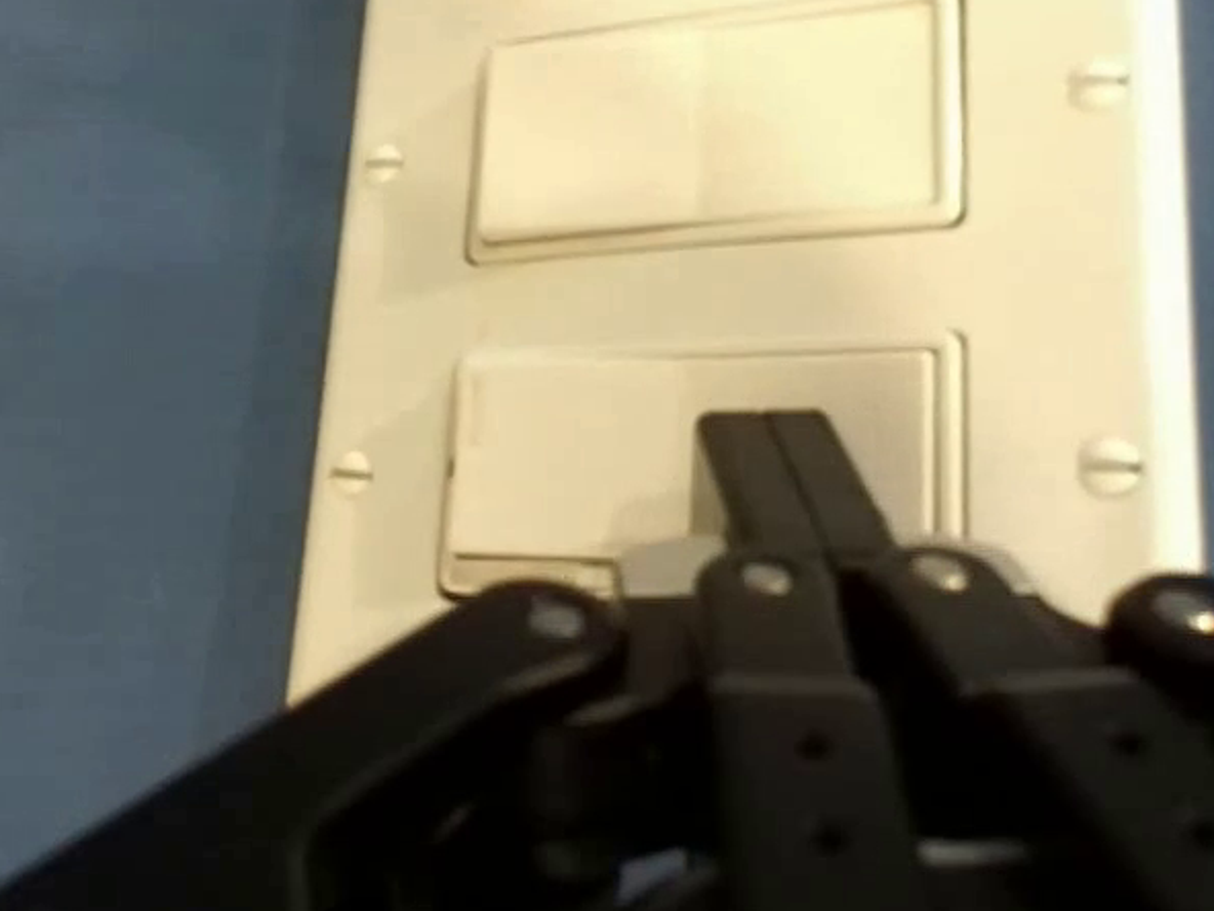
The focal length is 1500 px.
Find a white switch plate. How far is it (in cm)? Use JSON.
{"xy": [1046, 269], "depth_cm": 17.1}
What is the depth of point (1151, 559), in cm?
15.8
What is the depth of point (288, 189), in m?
0.233
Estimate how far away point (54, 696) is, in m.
0.229
